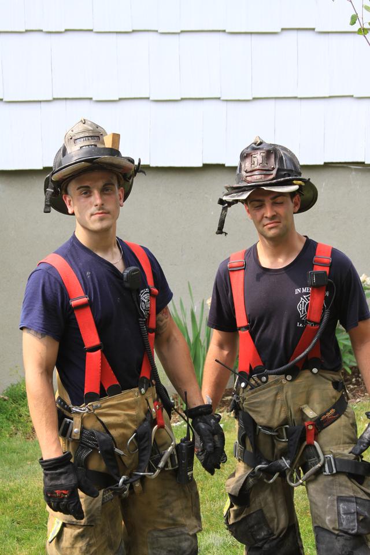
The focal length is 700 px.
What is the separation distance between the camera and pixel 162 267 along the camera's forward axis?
21.9 ft

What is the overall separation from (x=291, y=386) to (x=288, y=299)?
442 mm

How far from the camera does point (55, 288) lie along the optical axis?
314 cm

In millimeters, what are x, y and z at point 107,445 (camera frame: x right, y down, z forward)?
(-353, 763, 3160)

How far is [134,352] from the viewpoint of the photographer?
3.35 m

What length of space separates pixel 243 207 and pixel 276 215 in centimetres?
293

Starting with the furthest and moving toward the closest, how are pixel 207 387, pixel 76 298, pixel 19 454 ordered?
pixel 19 454 > pixel 207 387 > pixel 76 298

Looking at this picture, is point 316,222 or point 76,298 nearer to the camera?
point 76,298

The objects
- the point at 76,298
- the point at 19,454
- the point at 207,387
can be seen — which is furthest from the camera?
the point at 19,454

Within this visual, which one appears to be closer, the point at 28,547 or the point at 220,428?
the point at 220,428

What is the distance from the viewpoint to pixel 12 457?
5680 mm

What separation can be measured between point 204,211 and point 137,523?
3.64 m

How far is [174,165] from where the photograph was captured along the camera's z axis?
6461mm

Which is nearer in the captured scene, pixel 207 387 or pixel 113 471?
pixel 113 471

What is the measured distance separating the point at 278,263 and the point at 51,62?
11.9 feet

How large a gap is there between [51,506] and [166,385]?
3.65m

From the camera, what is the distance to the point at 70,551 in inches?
125

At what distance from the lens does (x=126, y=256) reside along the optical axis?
351 cm

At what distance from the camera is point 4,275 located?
21.5ft

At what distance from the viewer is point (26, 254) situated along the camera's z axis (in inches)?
259

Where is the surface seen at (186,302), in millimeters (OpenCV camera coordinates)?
(14, 237, 6711)

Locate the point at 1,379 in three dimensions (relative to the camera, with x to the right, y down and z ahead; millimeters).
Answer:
(-1749, 972, 6629)

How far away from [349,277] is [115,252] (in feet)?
3.95
